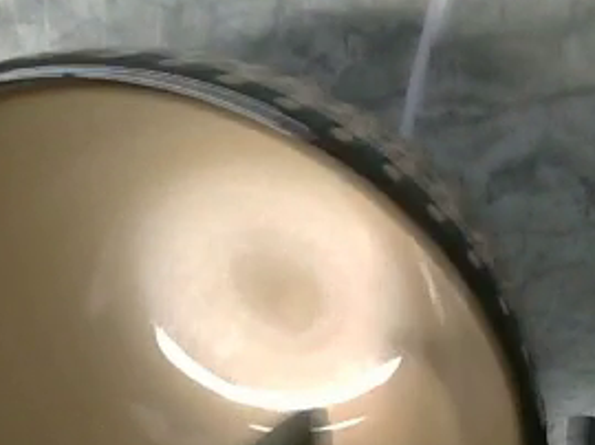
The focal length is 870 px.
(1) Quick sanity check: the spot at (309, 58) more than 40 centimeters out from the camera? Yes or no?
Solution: No
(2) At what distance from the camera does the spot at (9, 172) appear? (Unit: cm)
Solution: 13.8
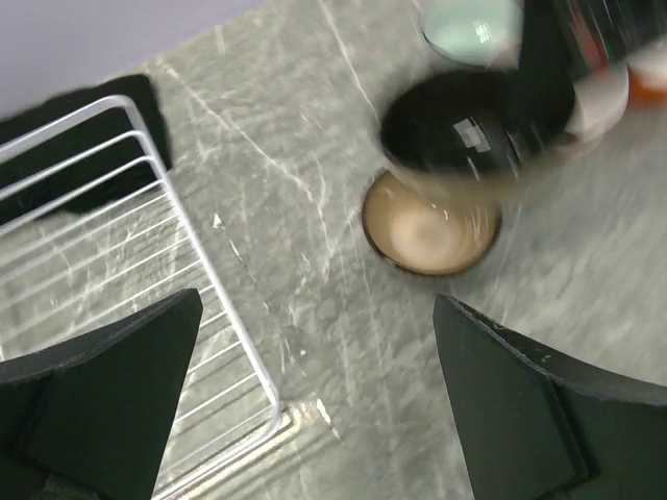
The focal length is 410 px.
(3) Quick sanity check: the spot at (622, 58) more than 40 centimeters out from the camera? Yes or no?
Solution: No
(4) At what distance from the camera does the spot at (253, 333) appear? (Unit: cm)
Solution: 36.2
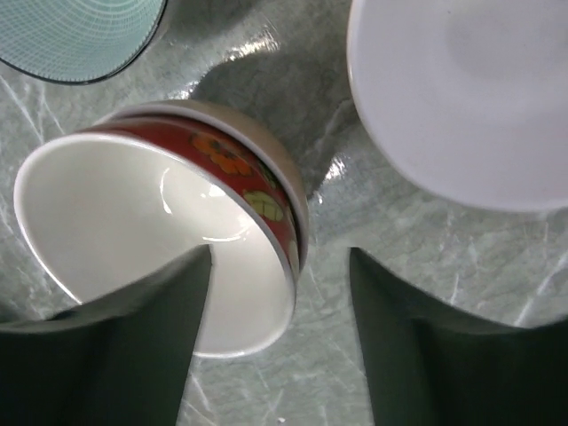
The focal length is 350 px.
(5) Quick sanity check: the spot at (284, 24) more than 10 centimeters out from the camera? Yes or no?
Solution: Yes
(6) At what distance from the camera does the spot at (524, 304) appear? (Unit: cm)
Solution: 21.5
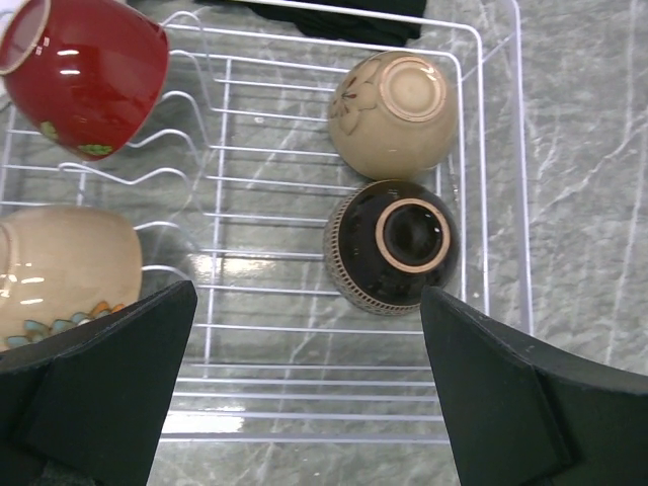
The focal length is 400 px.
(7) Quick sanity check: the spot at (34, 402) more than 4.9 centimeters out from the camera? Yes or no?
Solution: Yes
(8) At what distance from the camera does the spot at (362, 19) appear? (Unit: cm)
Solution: 36.8
